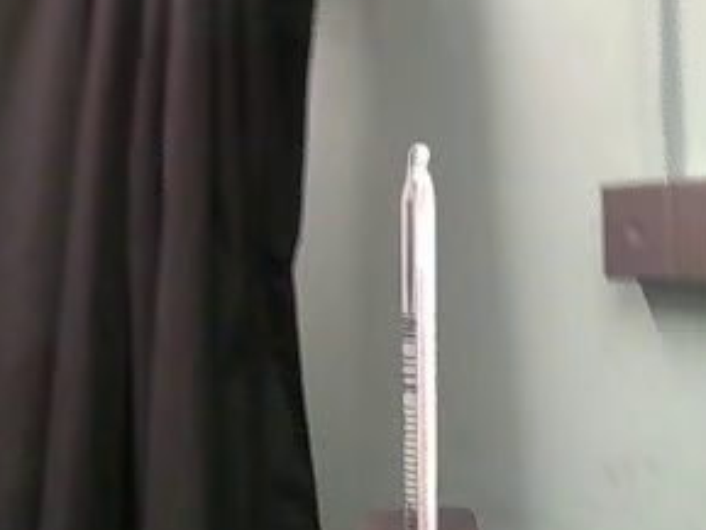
Input: What's the depth to the point at column 326, row 504? A rough figure will do. Use a full sentence.
Output: The camera sees the point at column 326, row 504 at a depth of 150 centimeters.
Input: The point at column 680, row 50 is how far from the camera? A rough figure will do. Use a full sentence.
Output: In this image, the depth of the point at column 680, row 50 is roughly 83 centimeters.
Input: Which is nearer to the camera, would you say: the point at column 79, row 116 or the point at column 665, row 345? Use a full sentence.
Output: Comparing the point at column 79, row 116 with the point at column 665, row 345, the nearer to the camera is the point at column 665, row 345.
Input: Which one is farther, camera-wise: the point at column 396, row 108 or the point at column 514, row 379? Use a full sentence.
Output: Between the point at column 396, row 108 and the point at column 514, row 379, the greater distance from the camera belongs to the point at column 396, row 108.
Input: Depth of the point at column 245, row 120 from the viewer? A rough figure will do. Use a full sentence.
Output: The estimated depth of the point at column 245, row 120 from the camera is 115 centimeters.
